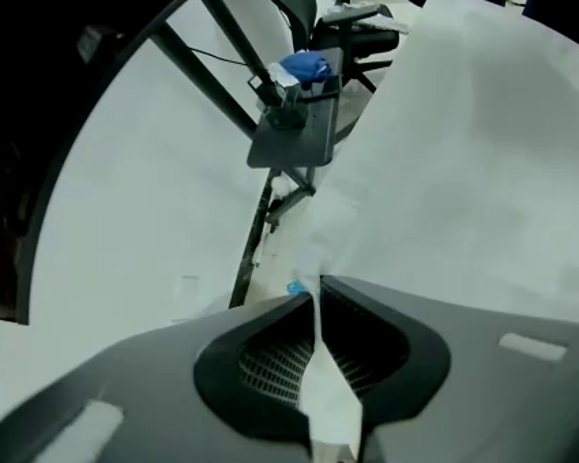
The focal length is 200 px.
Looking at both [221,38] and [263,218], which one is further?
[263,218]

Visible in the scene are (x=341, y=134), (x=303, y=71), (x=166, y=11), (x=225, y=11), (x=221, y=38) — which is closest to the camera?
(x=166, y=11)

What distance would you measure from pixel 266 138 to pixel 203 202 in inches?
16.85

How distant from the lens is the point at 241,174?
958 mm

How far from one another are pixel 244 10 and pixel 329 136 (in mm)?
886

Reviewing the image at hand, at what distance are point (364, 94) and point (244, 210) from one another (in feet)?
3.405

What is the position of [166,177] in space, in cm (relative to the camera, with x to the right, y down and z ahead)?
(-42.7, -16.6, 64.8)

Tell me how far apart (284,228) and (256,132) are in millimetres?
645

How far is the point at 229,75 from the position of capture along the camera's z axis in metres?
0.705

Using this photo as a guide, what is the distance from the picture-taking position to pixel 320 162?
452mm

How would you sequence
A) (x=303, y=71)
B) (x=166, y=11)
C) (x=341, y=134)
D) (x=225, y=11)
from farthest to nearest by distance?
(x=341, y=134), (x=303, y=71), (x=225, y=11), (x=166, y=11)

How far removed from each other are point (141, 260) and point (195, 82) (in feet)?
1.896

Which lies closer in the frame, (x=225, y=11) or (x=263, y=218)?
(x=225, y=11)

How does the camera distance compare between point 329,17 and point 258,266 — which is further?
point 258,266

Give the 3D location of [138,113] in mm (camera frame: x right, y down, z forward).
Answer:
(-479, -328, 494)

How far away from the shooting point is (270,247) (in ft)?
3.747

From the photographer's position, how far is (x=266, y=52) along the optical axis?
2.750ft

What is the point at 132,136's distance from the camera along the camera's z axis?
50.7 centimetres

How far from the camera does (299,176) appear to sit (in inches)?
34.22

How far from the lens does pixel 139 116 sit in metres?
0.502

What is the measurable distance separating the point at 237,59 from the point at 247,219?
0.785 m

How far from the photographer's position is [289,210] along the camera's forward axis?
44.22 inches

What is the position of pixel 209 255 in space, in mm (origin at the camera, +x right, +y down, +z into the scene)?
(-347, 111, 896)
